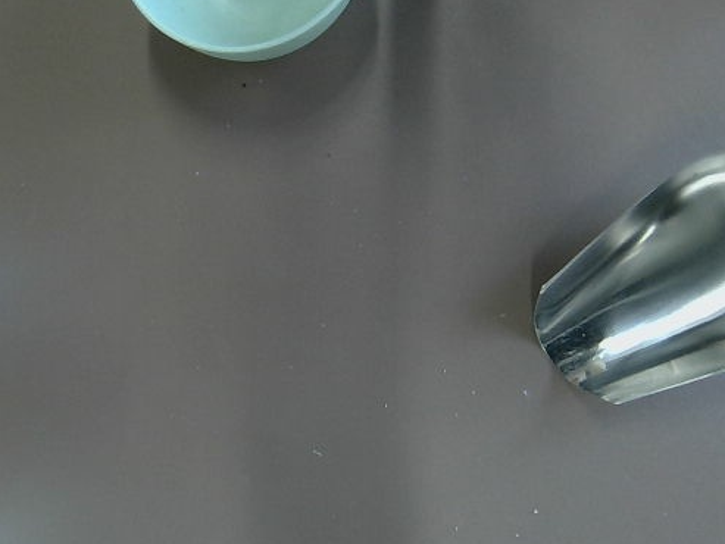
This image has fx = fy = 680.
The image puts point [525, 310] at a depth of fifteen inches.
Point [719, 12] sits fifteen inches from the camera.
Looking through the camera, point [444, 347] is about fifteen inches away.
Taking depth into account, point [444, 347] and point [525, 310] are two inches apart.
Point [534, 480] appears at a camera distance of fourteen inches.
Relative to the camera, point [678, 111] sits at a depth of fifteen inches.
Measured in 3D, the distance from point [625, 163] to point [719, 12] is four inches.
